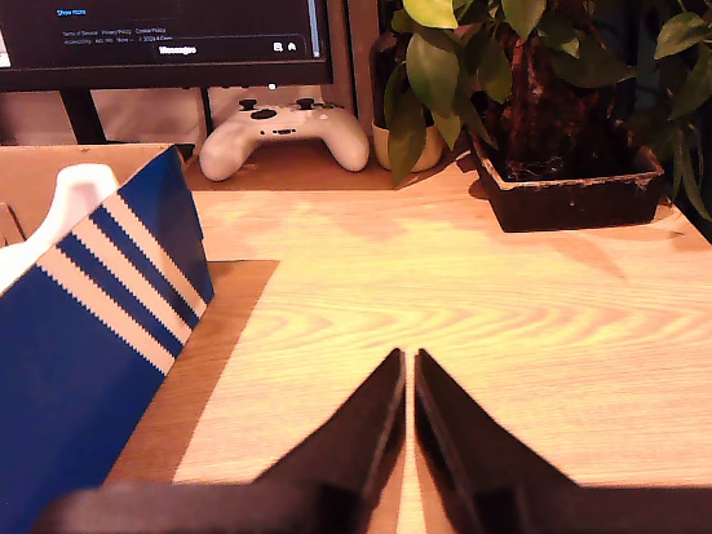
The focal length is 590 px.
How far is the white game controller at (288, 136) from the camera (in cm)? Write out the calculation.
Physical size ~ 14.7 cm
Endpoints: (206, 142), (362, 131)
Apparent size = sqrt((362 - 206)**2 + (142 - 131)**2) = 156 px
Distance from the camera = focal length * physical size / apparent size = 590 * 14.7 / 156 = 55.6 cm
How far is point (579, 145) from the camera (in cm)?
49.0
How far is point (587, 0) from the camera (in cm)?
39.1
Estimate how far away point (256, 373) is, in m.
0.334
